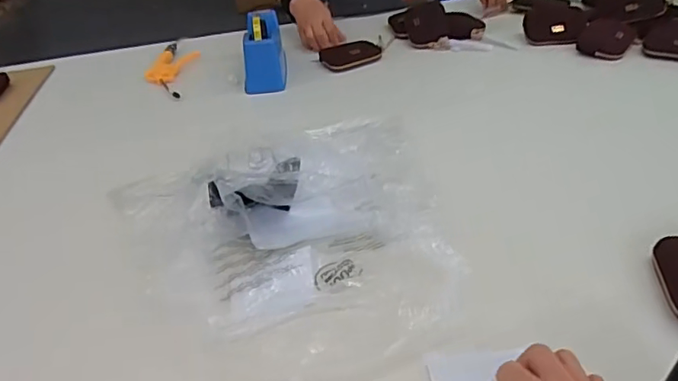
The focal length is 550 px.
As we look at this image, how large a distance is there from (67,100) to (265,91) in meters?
0.342

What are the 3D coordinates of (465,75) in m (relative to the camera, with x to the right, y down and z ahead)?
(0.226, -0.204, 0.974)

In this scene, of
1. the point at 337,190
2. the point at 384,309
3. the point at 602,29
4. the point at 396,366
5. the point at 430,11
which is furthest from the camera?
the point at 430,11

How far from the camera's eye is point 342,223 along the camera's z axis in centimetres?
64.7

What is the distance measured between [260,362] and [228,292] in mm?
96

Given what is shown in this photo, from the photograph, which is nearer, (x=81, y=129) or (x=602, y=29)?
(x=81, y=129)

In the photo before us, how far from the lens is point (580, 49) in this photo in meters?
0.949

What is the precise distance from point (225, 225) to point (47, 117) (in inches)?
18.47

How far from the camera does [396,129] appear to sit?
80.2cm

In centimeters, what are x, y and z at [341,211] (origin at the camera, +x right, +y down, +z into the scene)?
(0.3, 2.5, 66.3)

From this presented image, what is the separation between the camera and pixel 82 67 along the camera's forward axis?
1.102 metres

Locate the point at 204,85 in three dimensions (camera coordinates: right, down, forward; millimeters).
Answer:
(-242, -189, 987)

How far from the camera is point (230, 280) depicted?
22.65 inches

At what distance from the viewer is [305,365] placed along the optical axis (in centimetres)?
48.7

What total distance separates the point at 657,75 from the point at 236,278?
2.479 ft

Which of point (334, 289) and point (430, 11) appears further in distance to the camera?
point (430, 11)

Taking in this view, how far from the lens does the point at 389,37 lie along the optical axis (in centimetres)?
110.2

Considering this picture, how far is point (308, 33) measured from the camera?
3.494ft

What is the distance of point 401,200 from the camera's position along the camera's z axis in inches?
25.91

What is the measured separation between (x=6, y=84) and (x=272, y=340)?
0.865 meters

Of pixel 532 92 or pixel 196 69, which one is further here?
pixel 196 69

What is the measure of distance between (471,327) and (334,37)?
727 mm

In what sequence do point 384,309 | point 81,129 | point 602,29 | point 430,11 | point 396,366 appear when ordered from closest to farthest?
point 396,366
point 384,309
point 81,129
point 602,29
point 430,11
